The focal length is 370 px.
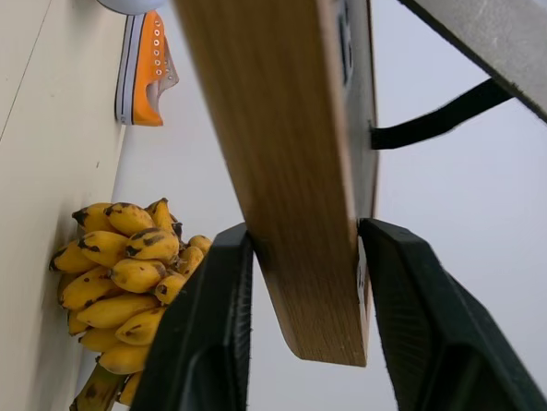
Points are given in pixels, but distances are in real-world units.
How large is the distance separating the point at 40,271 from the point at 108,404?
0.173 metres

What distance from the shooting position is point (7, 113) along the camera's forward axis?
290mm

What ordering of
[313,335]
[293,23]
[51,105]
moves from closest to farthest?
[293,23] → [313,335] → [51,105]

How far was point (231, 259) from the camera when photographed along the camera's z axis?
0.250 ft

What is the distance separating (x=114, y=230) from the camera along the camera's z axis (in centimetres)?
41.5

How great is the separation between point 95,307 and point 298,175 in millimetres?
398

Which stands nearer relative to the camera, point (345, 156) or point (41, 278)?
point (345, 156)

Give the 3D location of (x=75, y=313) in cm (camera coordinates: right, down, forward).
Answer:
(-22.1, 12.1, 40.4)

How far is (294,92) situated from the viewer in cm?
6.2

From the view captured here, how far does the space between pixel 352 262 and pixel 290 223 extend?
19 millimetres

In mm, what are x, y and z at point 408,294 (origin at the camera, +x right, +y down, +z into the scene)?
(26, 17, 69)

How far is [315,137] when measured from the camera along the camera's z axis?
0.218 feet

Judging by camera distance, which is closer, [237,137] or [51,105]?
[237,137]

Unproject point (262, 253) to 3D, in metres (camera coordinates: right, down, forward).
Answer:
(-0.003, 0.012, 0.091)

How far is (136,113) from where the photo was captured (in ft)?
1.927

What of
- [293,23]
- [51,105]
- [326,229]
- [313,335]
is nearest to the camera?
[293,23]

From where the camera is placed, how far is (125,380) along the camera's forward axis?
16.49 inches

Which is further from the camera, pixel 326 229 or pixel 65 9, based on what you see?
pixel 65 9

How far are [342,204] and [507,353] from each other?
3.8 centimetres

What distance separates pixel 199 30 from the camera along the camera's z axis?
6.0 cm

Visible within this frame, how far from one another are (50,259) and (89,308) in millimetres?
83

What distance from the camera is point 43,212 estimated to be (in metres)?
0.391
